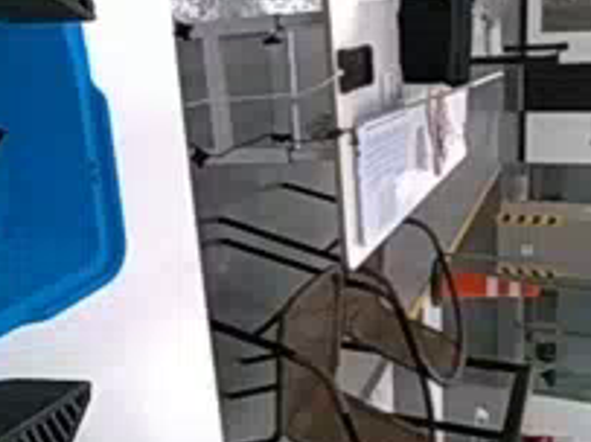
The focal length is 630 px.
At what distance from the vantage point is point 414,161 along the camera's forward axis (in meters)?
1.559

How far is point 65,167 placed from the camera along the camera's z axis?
1.318 feet

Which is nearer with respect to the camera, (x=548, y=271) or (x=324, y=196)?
(x=324, y=196)

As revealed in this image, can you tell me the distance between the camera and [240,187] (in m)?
2.203

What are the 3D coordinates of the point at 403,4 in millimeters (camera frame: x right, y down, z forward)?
(247, -497, 1414)

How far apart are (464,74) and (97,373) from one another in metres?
1.170

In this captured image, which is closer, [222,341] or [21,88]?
[21,88]

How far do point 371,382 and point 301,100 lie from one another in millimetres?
1903

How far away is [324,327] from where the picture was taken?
1.861 meters

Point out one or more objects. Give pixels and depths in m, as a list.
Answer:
- bin (48,167): 0.405 m

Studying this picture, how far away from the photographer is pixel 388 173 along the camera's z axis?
54.06 inches

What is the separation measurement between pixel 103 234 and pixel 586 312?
30.089ft

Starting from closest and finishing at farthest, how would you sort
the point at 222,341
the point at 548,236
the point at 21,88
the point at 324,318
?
the point at 21,88 < the point at 324,318 < the point at 222,341 < the point at 548,236

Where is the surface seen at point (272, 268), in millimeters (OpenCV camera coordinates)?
(-88, 185, 2462)

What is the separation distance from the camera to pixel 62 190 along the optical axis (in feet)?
1.334

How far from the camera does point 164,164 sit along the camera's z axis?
58.1 cm

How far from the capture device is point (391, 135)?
4.489ft

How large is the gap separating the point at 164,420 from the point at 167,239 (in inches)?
6.68
